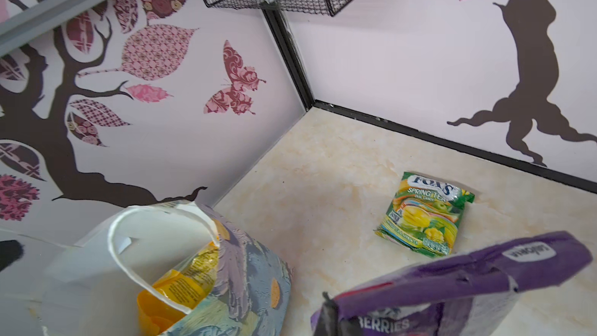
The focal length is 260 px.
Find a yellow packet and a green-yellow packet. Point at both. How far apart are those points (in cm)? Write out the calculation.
Yellow packet: at (185, 285), depth ~ 33.3 cm
Green-yellow packet: at (425, 210), depth ~ 44.7 cm
Offset across the image ~ 35.8 cm
Depth offset = 44.7 - 33.3 = 11.4 cm
Distance = sqrt(offset across the image**2 + depth offset**2) = sqrt(35.8**2 + 11.4**2) = 37.6 cm
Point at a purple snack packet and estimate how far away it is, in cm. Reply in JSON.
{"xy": [430, 309], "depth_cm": 9.7}
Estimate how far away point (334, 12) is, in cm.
35.1
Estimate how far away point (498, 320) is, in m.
0.116
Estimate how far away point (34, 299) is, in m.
0.284
